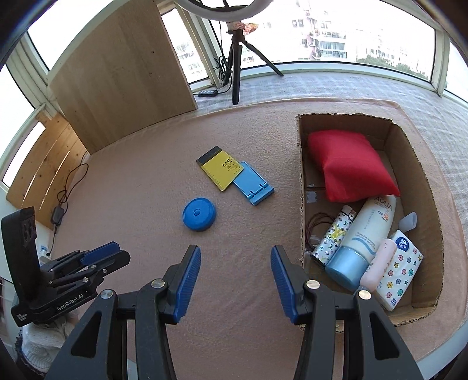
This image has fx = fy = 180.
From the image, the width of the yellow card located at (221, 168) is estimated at 4.9 centimeters.
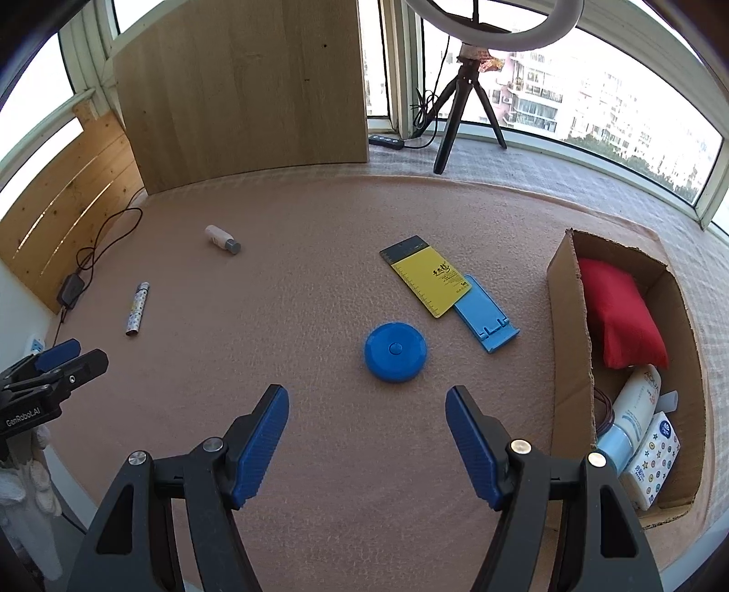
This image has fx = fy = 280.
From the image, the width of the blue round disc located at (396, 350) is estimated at 4.9 centimeters.
